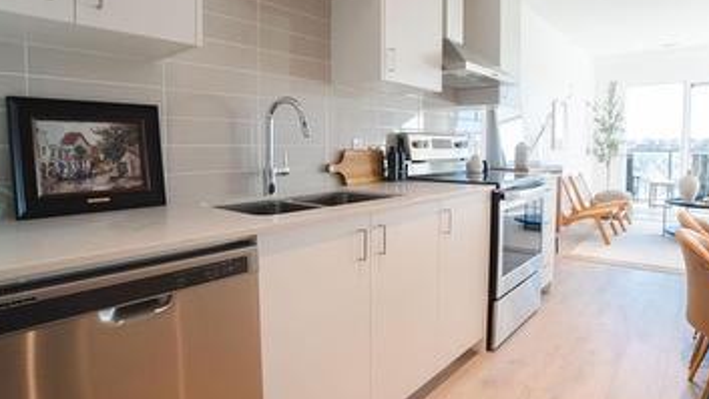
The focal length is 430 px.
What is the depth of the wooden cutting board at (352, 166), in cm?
233.6
